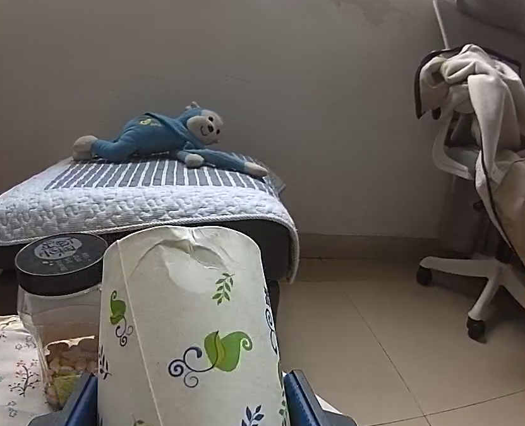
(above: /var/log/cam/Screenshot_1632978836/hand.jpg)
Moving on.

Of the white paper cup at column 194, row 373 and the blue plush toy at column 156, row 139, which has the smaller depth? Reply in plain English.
The white paper cup, it seems.
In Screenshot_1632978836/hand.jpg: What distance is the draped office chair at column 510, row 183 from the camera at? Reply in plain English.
Its depth is about 82.2 centimetres.
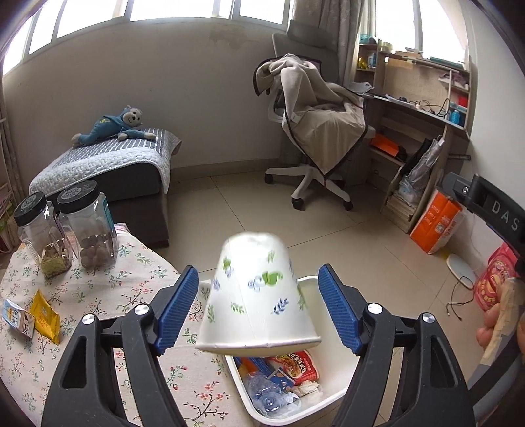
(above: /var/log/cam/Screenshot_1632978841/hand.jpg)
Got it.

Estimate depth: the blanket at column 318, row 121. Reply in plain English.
76.0 centimetres.
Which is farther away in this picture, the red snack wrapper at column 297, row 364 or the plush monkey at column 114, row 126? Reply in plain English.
The more distant is the plush monkey.
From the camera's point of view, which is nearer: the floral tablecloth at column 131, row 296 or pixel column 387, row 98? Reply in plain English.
It looks like the floral tablecloth at column 131, row 296 is nearer.
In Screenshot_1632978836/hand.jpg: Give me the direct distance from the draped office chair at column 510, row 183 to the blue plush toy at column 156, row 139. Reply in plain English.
86.4 centimetres
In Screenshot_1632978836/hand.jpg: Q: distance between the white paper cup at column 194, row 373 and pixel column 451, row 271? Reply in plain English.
About 135.0 centimetres, straight-line.
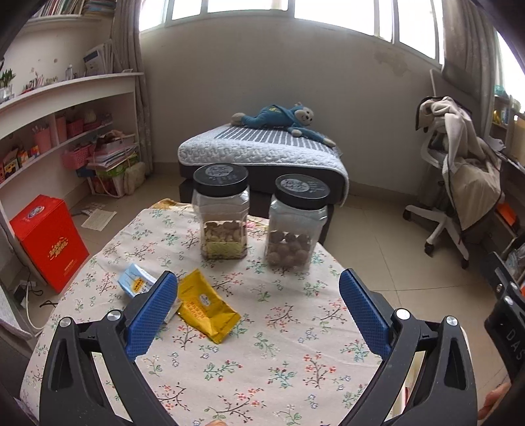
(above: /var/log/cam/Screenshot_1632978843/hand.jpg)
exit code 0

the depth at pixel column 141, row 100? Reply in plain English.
It's roughly 97.3 centimetres from the lens.
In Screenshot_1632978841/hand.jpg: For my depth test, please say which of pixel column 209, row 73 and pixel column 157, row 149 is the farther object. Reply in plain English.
The more distant is pixel column 209, row 73.
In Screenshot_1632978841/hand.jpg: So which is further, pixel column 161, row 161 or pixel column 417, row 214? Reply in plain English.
Farther: pixel column 417, row 214
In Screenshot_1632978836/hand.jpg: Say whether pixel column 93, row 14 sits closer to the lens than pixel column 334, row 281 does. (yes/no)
yes
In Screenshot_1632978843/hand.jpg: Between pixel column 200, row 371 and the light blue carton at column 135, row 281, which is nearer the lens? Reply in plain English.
Pixel column 200, row 371 is closer.
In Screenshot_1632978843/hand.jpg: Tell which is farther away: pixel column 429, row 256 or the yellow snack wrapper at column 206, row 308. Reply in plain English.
pixel column 429, row 256
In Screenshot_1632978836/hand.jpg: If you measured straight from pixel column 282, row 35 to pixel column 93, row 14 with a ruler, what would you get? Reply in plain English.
Around 56.9 centimetres.
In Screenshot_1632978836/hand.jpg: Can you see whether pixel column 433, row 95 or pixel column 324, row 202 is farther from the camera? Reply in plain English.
The farther one is pixel column 324, row 202.
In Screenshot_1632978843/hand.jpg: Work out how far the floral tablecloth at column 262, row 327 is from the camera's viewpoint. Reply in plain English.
The camera is 27.7 centimetres from the floral tablecloth at column 262, row 327.
